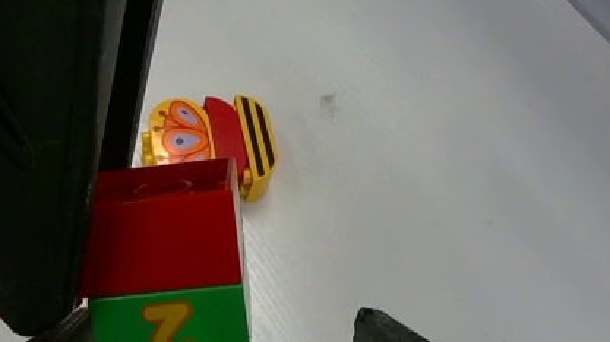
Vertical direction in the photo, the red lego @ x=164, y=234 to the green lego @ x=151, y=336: down.
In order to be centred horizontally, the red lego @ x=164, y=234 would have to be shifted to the right.
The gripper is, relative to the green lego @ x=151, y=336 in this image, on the right.
